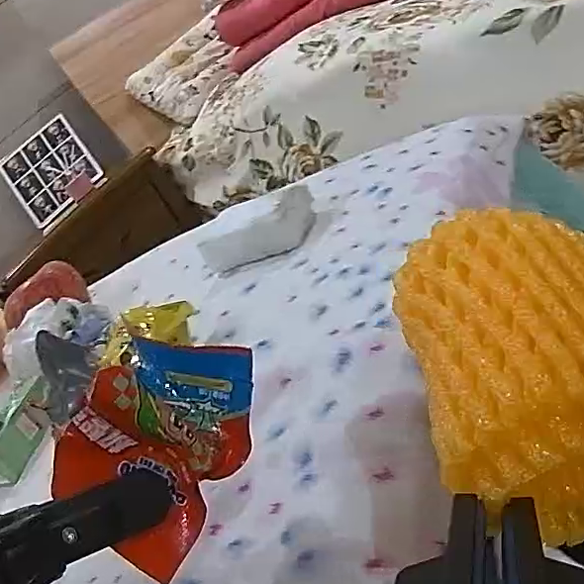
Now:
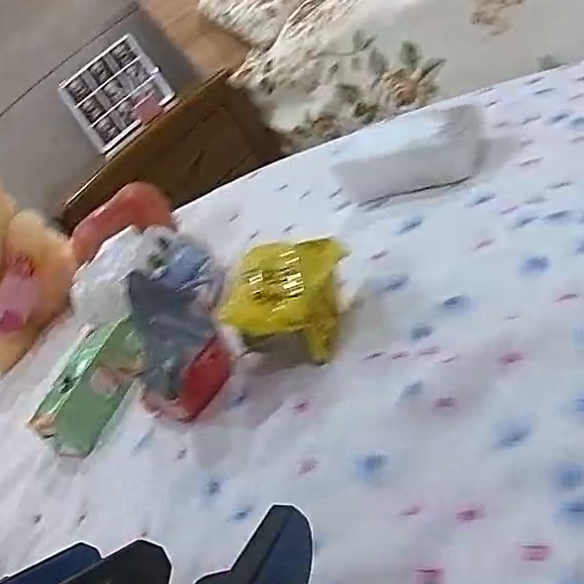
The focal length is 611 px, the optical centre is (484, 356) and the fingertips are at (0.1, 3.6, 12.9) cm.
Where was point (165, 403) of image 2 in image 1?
[67, 437]
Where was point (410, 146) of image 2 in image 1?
[251, 224]
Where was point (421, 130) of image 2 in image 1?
[260, 209]
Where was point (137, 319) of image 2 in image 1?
[46, 369]
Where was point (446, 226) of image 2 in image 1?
[272, 286]
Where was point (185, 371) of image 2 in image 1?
[83, 411]
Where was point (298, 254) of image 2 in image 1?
[155, 315]
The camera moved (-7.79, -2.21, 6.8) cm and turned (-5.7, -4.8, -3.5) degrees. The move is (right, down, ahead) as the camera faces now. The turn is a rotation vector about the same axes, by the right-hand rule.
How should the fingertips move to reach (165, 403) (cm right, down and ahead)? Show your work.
Match in image 1: (67, 437)
Lens distortion: too large to triangulate
Depth by eye ≈ 27.4 cm
Right of the camera ≈ -15.9 cm
Down from the camera ≈ 2.4 cm
Offset = (right, down, depth) - fingertips = (-15.9, 2.4, 27.4) - (0.1, 3.6, 12.9) = (-16.0, -1.2, 14.5) cm
Would closing now pinch that exact spot? no
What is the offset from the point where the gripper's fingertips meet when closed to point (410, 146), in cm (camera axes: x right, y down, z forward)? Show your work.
Match in image 1: (251, 224)
Lens distortion: too large to triangulate
Depth by eye ≈ 31.7 cm
Right of the camera ≈ -4.1 cm
Down from the camera ≈ -11.4 cm
Offset = (right, down, depth) - fingertips = (-4.1, -11.4, 31.7) - (0.1, 3.6, 12.9) = (-4.2, -15.0, 18.8) cm
Would closing now pinch that exact spot? no
